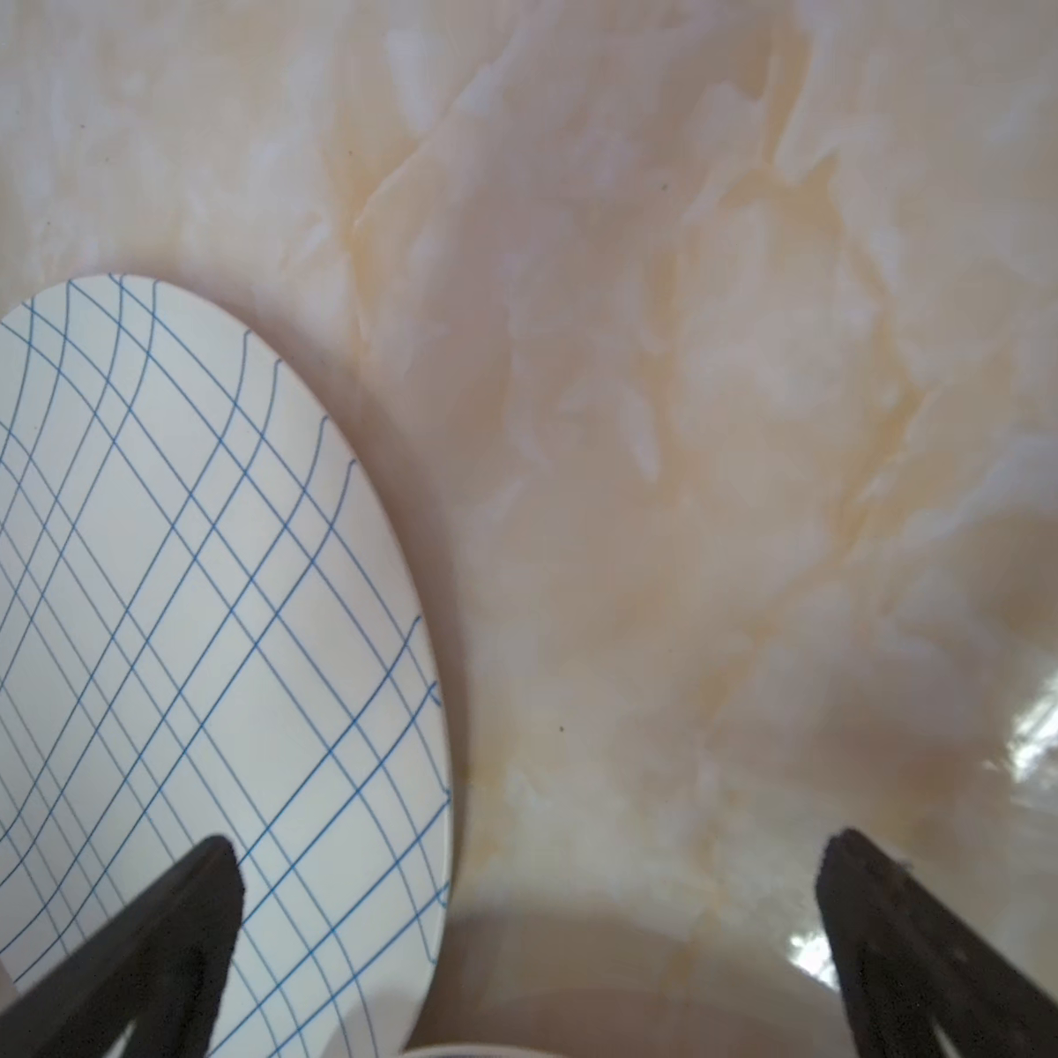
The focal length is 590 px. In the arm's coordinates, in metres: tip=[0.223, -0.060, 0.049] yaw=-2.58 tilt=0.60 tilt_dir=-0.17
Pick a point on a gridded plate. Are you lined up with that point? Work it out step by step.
Gridded plate: pixel (179, 642)
Where the gripper would land if lowered vertically: (602, 761)
Error right in the image: about -0.133 m
Error up in the image: about 0.012 m
Image right, in the arm's axes = (cos(yaw), sin(yaw)) = (cos(-2.58), sin(-2.58)) = (-0.846, -0.533)
Image up, in the arm's axes = (-sin(yaw), cos(yaw)) = (0.533, -0.846)
Move = error right * image right + error up * image up = -0.133 * (-0.846, -0.533) + 0.012 * (0.533, -0.846) = (0.119, 0.061) m
Target = tip + move = (0.223, -0.060) + (0.119, 0.061) = (0.342, 0.001) m
Distance to move = sqrt(0.119^2 + 0.061^2) = 0.134 m
Lined up (within 0.02 m)? 0.134 >= 0.02, so no
